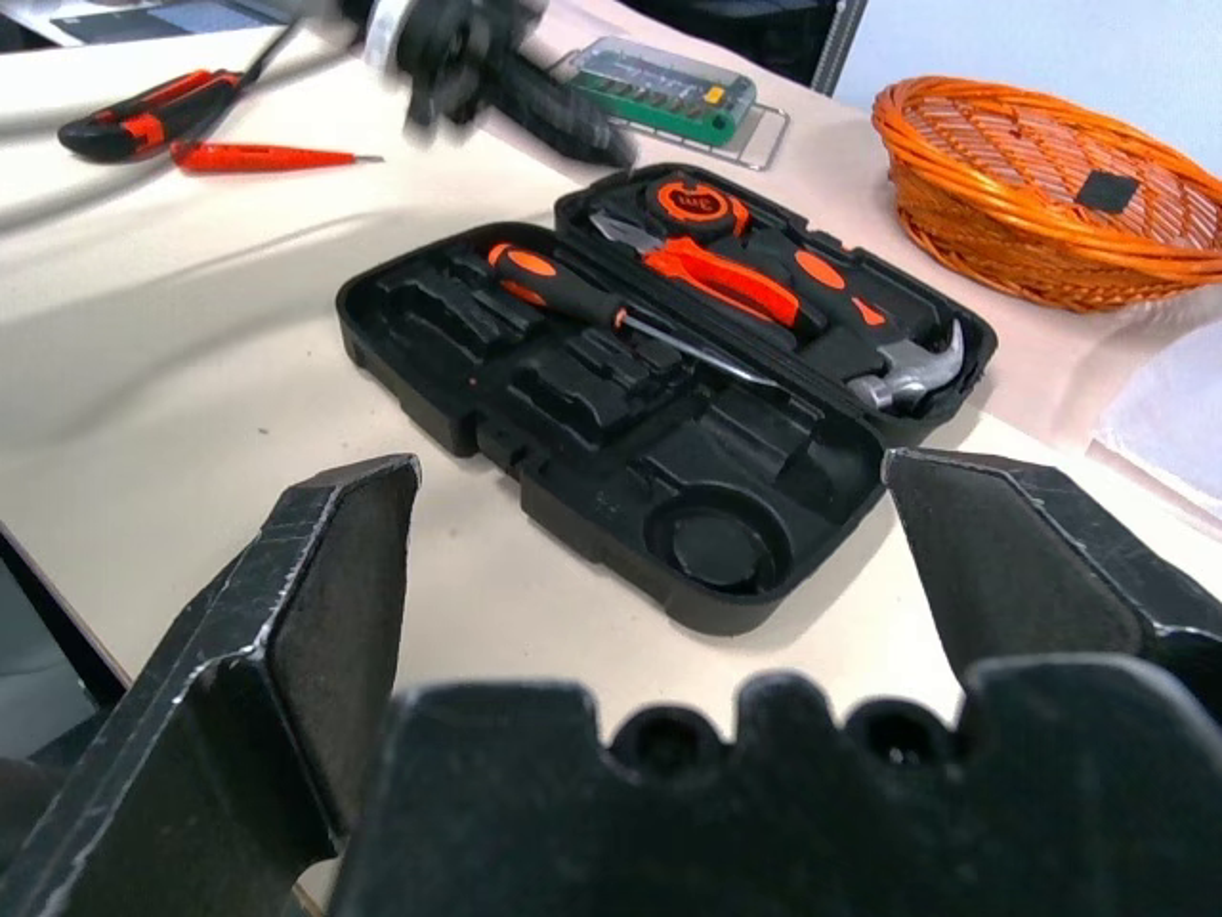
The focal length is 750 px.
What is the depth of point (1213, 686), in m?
0.056
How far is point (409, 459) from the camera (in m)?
0.102
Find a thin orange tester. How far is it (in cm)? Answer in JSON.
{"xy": [268, 157], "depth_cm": 45.1}
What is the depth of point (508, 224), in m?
0.403
